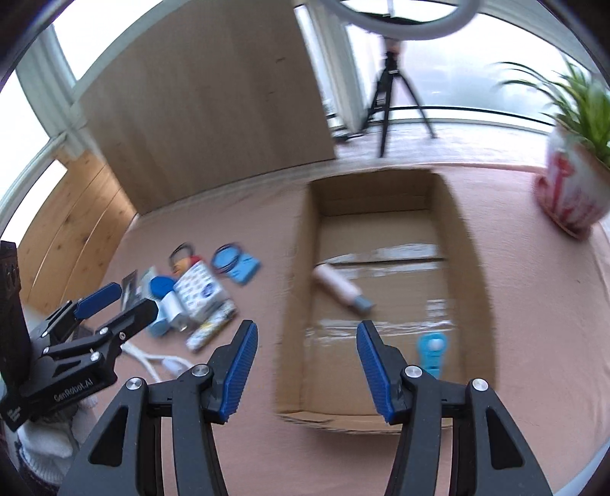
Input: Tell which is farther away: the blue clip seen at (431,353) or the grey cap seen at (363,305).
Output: The grey cap, I'd say.
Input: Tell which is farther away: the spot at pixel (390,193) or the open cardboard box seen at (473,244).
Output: The spot at pixel (390,193), I'd say.
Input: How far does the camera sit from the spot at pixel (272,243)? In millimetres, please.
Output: The camera is 321 mm from the spot at pixel (272,243).
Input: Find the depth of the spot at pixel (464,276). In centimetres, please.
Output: The camera is 18.7 cm from the spot at pixel (464,276).
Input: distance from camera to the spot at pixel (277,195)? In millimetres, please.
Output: Estimated at 374 mm.
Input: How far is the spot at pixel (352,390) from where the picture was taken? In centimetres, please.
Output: It's roughly 19.2 cm from the lens.
